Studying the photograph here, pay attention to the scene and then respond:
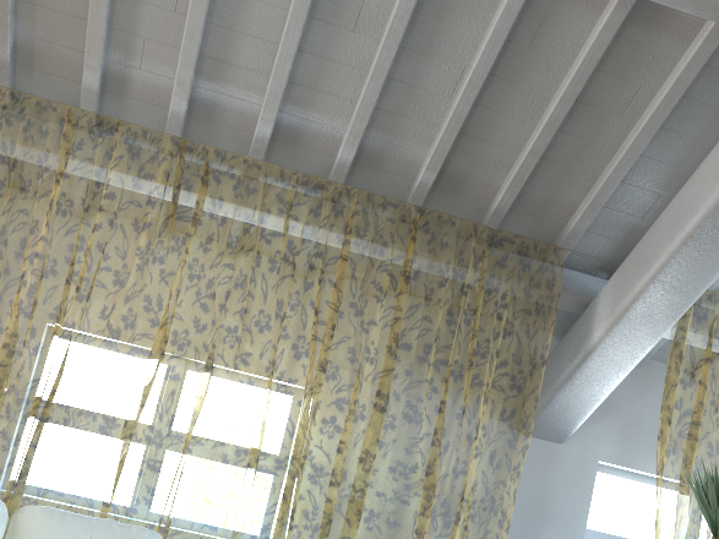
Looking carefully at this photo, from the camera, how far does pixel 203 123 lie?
5526mm

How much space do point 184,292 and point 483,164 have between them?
6392mm

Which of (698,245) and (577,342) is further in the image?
(577,342)

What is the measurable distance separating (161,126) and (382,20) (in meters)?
1.37

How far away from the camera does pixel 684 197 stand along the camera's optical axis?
4.98 meters

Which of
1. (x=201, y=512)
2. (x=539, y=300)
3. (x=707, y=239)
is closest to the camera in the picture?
(x=707, y=239)

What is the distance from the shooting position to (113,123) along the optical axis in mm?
11587

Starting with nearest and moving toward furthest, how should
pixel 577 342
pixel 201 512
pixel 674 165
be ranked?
pixel 674 165
pixel 577 342
pixel 201 512

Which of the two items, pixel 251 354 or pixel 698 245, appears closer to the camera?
pixel 698 245

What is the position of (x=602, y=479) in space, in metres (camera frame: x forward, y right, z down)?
(6.61, 1.50, 1.30)

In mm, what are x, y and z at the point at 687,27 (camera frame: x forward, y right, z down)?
(4700, 1420, -1045)

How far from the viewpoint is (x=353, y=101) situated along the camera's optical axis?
5.28 meters

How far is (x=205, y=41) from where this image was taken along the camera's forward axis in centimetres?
511

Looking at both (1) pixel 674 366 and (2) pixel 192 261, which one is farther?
(1) pixel 674 366

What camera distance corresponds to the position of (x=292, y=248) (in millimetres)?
11515

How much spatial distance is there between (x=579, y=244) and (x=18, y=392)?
276 inches

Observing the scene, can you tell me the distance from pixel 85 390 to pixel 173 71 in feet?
20.5

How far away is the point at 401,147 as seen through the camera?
5.49m

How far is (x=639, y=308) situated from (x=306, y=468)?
589 cm

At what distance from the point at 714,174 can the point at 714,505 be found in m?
1.43

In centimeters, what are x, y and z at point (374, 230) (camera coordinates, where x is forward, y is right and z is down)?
(1134, 16, -40)

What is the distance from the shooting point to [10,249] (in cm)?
1146

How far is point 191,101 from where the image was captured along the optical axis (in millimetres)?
5419
